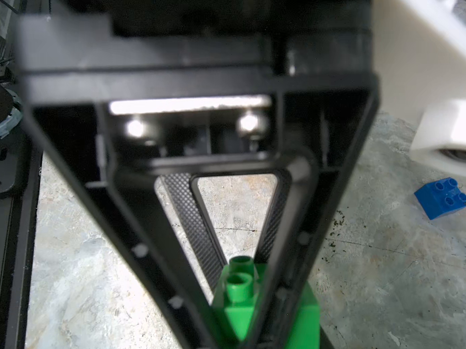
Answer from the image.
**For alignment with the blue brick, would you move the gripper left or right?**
Right, judging by the image.

